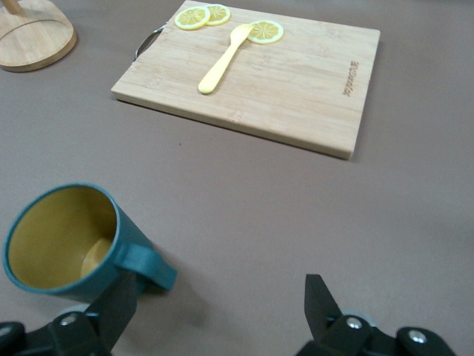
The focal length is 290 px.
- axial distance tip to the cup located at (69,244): 9.8 centimetres
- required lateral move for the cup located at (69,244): left
